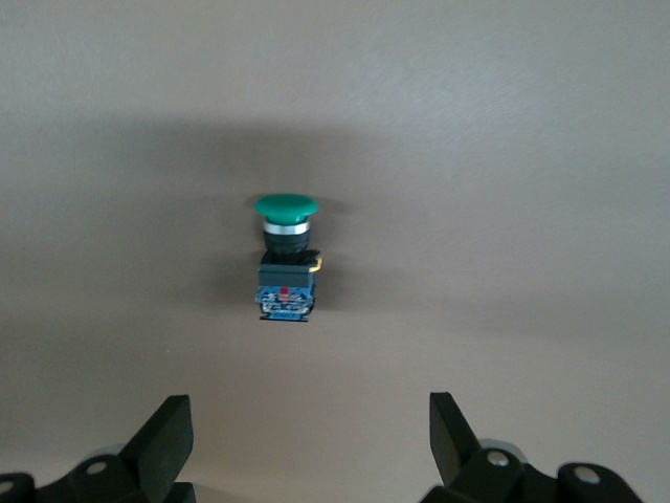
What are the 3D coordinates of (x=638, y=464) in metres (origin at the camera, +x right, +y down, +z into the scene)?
(0.239, 0.168, 0.320)

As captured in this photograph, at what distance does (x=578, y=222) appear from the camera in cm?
26.4

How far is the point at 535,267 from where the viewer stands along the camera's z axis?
27.4 centimetres

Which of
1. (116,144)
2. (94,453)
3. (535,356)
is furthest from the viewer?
(94,453)

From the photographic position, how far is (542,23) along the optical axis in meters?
0.230

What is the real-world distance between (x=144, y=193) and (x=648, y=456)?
1.398ft

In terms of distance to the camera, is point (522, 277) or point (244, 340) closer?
point (522, 277)

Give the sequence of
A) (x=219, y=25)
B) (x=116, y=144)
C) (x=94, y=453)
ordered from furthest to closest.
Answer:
(x=94, y=453), (x=116, y=144), (x=219, y=25)

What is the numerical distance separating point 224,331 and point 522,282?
21.4 centimetres

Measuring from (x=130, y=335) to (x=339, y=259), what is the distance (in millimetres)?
168

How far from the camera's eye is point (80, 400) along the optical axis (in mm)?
320

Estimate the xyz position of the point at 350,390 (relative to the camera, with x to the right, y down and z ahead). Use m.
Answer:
(0.010, 0.104, 0.308)

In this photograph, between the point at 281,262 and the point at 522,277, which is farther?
the point at 522,277

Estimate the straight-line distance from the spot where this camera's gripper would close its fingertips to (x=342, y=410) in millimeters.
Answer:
163

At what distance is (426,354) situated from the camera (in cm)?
29.7

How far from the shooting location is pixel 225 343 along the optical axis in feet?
0.984

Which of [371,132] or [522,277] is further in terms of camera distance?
[522,277]

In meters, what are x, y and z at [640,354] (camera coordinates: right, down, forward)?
(0.220, 0.074, 0.291)

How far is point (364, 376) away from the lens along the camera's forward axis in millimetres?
304

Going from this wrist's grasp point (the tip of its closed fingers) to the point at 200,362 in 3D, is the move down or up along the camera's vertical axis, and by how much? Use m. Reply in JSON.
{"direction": "down", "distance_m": 0.022}

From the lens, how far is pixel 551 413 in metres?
0.308

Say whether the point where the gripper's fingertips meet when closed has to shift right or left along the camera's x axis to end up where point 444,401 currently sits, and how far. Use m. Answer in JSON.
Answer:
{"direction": "right", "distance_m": 0.047}

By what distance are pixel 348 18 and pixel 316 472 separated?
1.093 feet

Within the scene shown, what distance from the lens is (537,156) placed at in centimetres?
25.2

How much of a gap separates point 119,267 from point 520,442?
331 mm

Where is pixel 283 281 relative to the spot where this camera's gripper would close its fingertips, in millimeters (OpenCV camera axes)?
(-23, -42, 90)

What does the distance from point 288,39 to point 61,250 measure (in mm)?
212
